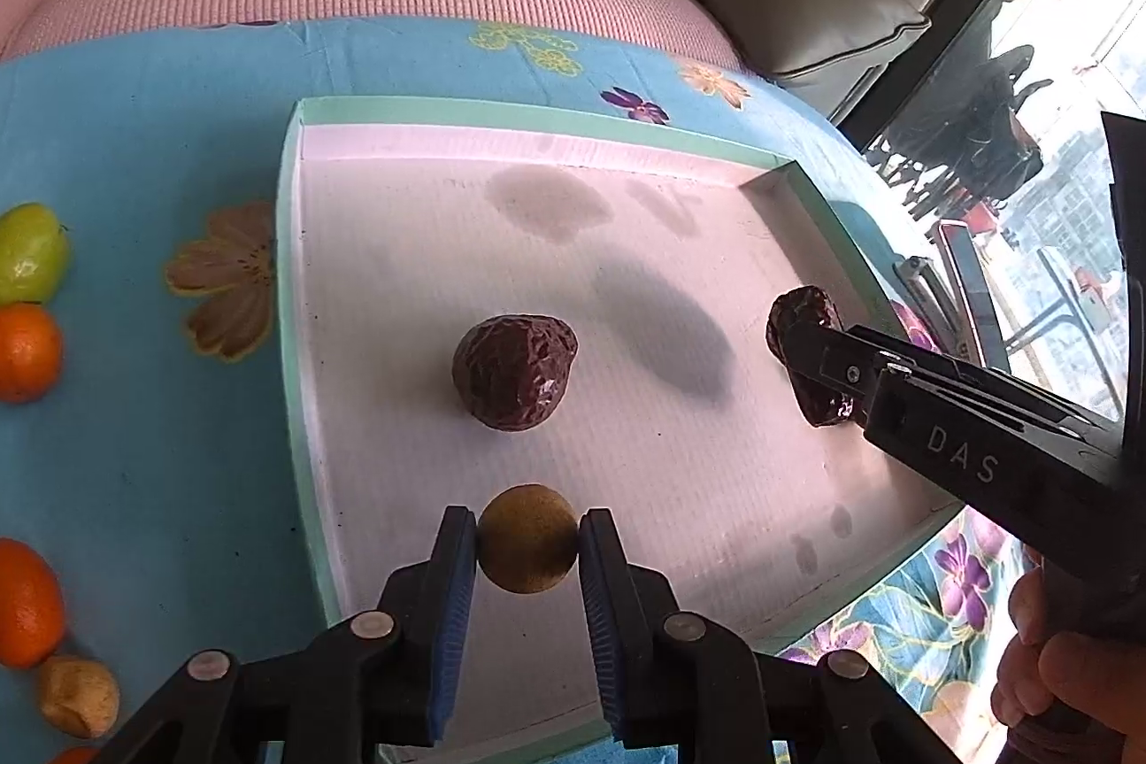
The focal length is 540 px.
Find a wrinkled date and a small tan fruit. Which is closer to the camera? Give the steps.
Wrinkled date: pixel (513, 360), depth: about 15.2 cm
Small tan fruit: pixel (528, 524), depth: about 11.7 cm
Compare the depths: 11.7 < 15.2
Closer to the camera: small tan fruit
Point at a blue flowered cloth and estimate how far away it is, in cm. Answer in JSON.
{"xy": [149, 481], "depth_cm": 13.0}
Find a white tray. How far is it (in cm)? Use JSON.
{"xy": [661, 241], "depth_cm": 24.6}
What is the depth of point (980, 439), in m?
0.083
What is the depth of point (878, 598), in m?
0.189
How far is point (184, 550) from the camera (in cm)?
12.5
